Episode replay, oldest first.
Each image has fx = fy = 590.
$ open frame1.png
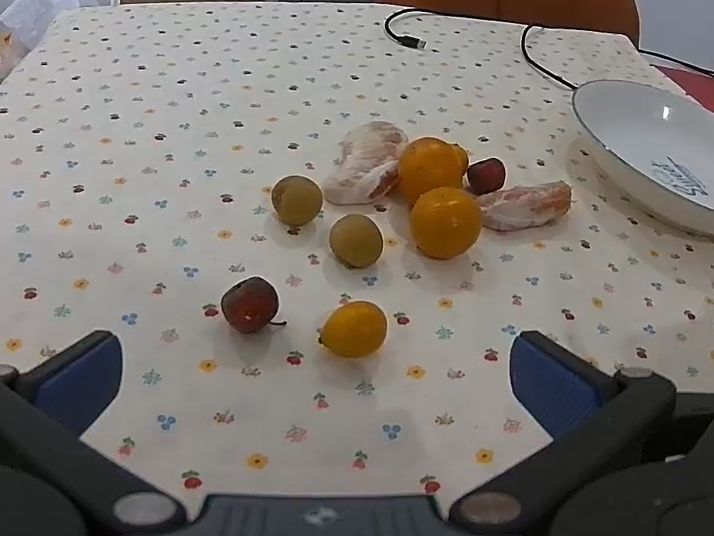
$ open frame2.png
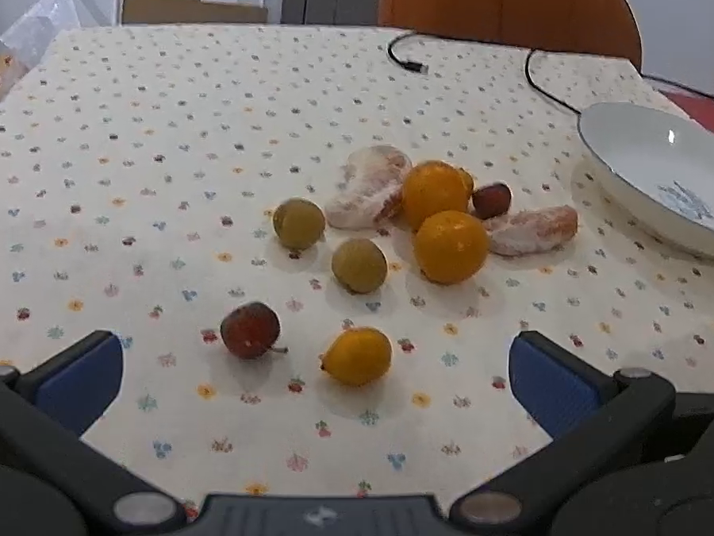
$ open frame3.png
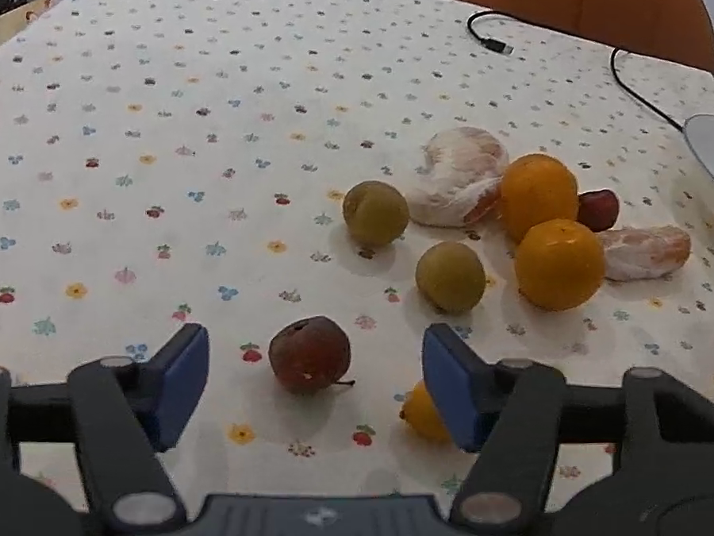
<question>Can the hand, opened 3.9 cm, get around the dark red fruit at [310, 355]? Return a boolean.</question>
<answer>true</answer>
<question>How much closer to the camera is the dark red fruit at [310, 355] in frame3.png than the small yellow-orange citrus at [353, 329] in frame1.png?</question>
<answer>7 cm</answer>
